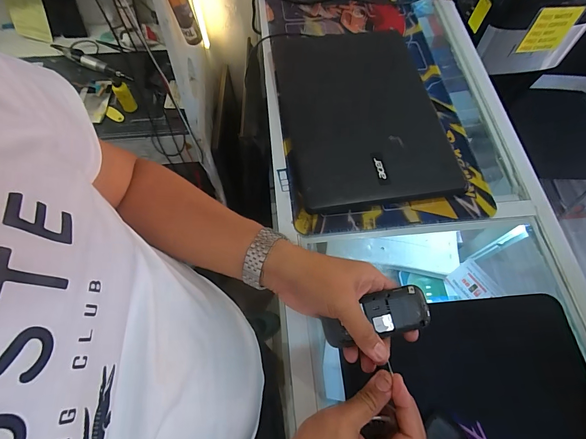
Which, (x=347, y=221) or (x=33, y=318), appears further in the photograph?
(x=347, y=221)

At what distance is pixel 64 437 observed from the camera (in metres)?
0.18

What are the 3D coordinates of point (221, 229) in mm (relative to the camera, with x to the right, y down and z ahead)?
(-79, 11, 363)

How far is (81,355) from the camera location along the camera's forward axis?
0.633 feet

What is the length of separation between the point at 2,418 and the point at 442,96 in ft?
2.16

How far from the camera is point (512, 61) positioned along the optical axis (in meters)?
0.96

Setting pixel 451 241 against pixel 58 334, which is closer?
pixel 58 334

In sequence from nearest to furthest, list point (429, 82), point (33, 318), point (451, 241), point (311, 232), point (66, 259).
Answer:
point (33, 318) → point (66, 259) → point (311, 232) → point (429, 82) → point (451, 241)

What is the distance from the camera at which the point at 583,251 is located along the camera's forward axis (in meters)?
1.66

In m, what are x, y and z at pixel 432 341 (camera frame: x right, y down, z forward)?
(0.176, 0.154, 0.414)

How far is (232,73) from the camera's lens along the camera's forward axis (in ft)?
3.92

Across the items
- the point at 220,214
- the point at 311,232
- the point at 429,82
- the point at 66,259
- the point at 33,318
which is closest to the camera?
the point at 33,318

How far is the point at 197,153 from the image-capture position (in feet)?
3.01

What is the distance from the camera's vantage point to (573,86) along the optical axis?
1492 mm

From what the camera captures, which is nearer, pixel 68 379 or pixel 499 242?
pixel 68 379

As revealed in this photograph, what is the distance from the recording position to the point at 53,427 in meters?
0.17

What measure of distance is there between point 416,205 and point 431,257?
206 mm

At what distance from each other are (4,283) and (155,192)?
0.22m

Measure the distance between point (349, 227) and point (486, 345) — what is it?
0.742 feet

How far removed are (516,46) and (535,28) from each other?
5.5 cm

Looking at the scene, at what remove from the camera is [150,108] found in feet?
2.90

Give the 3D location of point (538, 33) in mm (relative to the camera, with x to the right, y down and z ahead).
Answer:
(651, -495, 869)

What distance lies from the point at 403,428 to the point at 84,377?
0.24m
